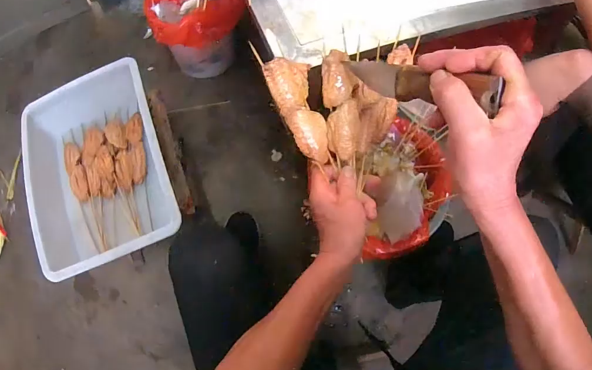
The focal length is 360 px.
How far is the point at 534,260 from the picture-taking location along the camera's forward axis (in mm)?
229

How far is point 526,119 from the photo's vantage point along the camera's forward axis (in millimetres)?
198

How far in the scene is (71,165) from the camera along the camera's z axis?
2.049 feet

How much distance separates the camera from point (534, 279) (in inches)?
9.01

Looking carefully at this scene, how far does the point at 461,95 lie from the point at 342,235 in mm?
227

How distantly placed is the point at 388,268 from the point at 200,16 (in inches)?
28.33

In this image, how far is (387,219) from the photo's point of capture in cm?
63.6

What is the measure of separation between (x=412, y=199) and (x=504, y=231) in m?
0.43

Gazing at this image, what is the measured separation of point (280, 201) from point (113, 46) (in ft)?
2.47

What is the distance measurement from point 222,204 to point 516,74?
756 mm

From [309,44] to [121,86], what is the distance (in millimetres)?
423

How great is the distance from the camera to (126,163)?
24.73 inches

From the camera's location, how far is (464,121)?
0.21 m

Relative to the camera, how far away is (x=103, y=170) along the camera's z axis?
61.1 centimetres

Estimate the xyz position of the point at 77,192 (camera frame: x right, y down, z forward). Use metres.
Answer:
(-0.424, 0.022, 0.606)

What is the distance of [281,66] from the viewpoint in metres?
0.42

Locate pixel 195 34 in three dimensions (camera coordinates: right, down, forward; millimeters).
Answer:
(-224, -318, 710)

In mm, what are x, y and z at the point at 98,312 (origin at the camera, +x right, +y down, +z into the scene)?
(-493, 319, 757)
